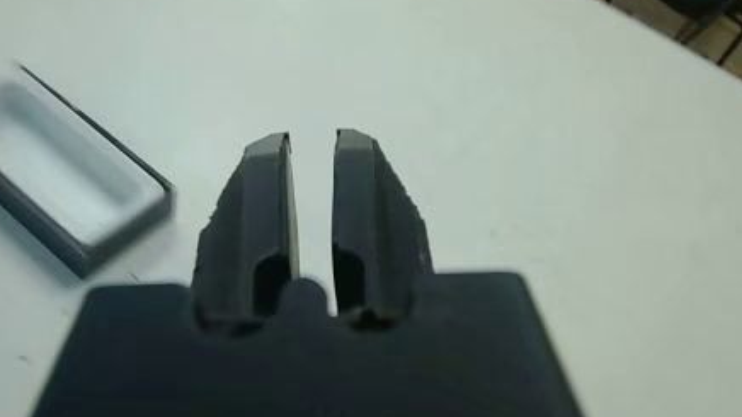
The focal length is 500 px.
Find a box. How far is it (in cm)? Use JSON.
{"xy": [53, 167], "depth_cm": 23.5}
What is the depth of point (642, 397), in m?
0.237
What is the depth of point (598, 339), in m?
0.253
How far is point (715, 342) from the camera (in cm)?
27.2
